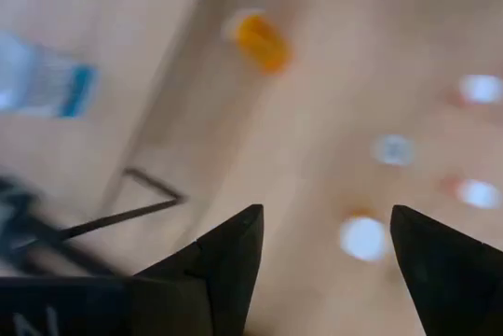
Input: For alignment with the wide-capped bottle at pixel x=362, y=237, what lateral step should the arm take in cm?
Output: right: 5.6 cm
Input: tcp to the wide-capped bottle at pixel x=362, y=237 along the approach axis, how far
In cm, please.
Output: about 17.4 cm
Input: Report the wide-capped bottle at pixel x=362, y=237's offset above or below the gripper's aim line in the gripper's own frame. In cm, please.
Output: down: 11.5 cm
